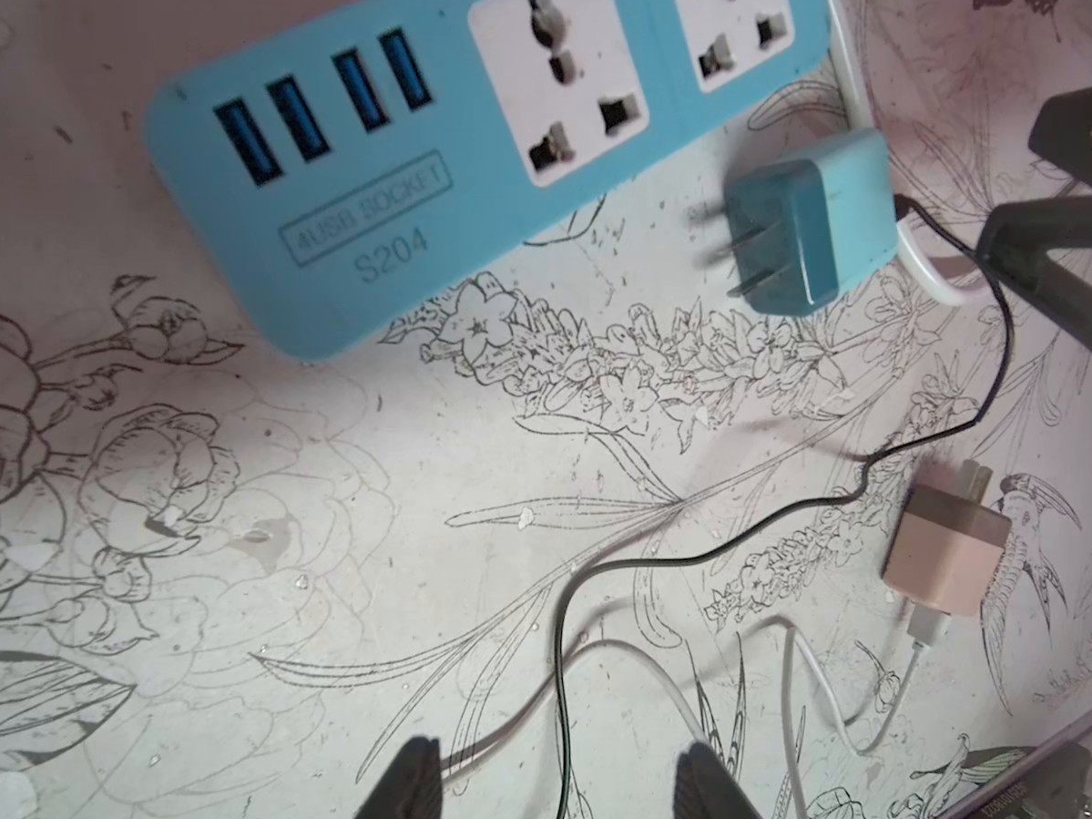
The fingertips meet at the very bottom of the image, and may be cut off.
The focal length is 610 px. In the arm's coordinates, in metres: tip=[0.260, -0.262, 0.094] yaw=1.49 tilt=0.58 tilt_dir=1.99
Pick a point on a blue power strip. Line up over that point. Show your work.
Blue power strip: pixel (351, 168)
Where the gripper would land: (409, 571)
Gap right in the image ≈ -0.015 m
Gap up in the image ≈ 0.089 m
Image right, in the arm's axes = (cos(yaw), sin(yaw)) = (cos(1.49), sin(1.49)) = (0.081, 0.997)
Image up, in the arm's axes = (-sin(yaw), cos(yaw)) = (-0.997, 0.081)
Move = gap right × image right + gap up × image up = -0.015 × (0.081, 0.997) + 0.089 × (-0.997, 0.081) = (-0.090, -0.008) m
New position = tip + move = (0.260, -0.262) + (-0.090, -0.008) = (0.170, -0.270) m
Distance to move = √((-0.090)² + (-0.008)²) = 0.090 m
Lined up before moving (within 0.02 m)? 0.090 ≥ 0.02, so no
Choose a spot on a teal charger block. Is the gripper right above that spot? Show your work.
Teal charger block: pixel (806, 209)
Where the gripper would land: (409, 571)
Gap right in the image ≈ 0.110 m
Gap up in the image ≈ 0.090 m
Image right, in the arm's axes = (cos(yaw), sin(yaw)) = (cos(1.49), sin(1.49)) = (0.081, 0.997)
Image up, in the arm's axes = (-sin(yaw), cos(yaw)) = (-0.997, 0.081)
Move = gap right × image right + gap up × image up = 0.110 × (0.081, 0.997) + 0.090 × (-0.997, 0.081) = (-0.081, 0.117) m
New position = tip + move = (0.260, -0.262) + (-0.081, 0.117) = (0.179, -0.145) m
Distance to move = √((-0.081)² + 0.117²) = 0.142 m
Lined up (within 0.02 m)? 0.142 ≥ 0.02, so no
